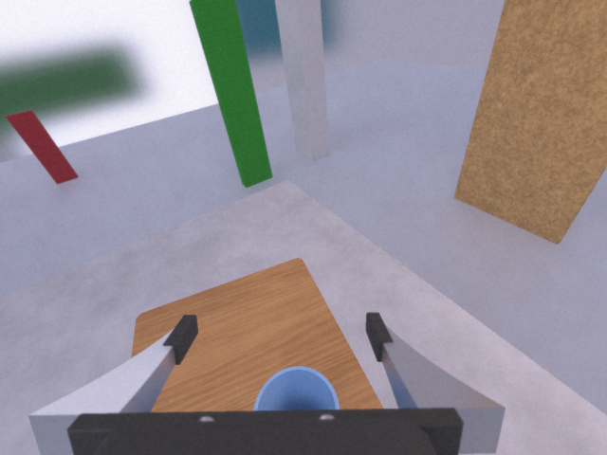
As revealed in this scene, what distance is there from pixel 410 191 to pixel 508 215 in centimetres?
55.6

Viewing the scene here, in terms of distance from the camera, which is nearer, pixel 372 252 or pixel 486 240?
pixel 372 252

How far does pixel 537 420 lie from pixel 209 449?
0.331 m

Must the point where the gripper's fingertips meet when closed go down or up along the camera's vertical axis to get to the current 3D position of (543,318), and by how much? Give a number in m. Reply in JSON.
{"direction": "down", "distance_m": 0.305}

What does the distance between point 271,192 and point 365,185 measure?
146.0cm

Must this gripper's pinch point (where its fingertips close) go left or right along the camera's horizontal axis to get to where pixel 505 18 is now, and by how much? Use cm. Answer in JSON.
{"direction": "right", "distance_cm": 84.9}

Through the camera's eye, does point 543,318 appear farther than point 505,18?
No

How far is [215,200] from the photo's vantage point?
6.766 ft

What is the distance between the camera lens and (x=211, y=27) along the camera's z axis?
154.1cm

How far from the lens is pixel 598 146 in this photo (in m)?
1.088

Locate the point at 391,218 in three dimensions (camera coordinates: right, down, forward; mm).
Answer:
(520, -53, 1663)

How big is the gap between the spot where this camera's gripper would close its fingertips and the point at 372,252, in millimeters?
329

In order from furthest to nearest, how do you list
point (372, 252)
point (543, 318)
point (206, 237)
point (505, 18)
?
point (505, 18) → point (543, 318) → point (206, 237) → point (372, 252)

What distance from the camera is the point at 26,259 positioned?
1.778 metres

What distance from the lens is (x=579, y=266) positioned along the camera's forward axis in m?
1.248

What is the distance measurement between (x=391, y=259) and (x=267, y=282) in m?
0.194

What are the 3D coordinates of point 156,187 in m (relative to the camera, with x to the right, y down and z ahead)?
(-1.233, -0.337, 2.343)

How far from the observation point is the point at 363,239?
1.565ft

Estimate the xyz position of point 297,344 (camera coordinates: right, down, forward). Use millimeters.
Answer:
(-8, 144, 344)

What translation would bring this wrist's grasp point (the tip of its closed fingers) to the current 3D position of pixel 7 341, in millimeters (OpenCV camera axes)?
(-411, 114, 255)

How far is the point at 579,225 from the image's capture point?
144.3 centimetres

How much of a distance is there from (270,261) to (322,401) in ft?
0.808

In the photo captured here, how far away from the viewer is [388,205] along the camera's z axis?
176.8 cm

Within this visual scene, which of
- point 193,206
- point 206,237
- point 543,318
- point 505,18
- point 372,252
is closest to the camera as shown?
point 372,252

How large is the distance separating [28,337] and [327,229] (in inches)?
18.67

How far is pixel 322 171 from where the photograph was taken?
2217 millimetres

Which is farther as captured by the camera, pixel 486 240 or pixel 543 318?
pixel 486 240
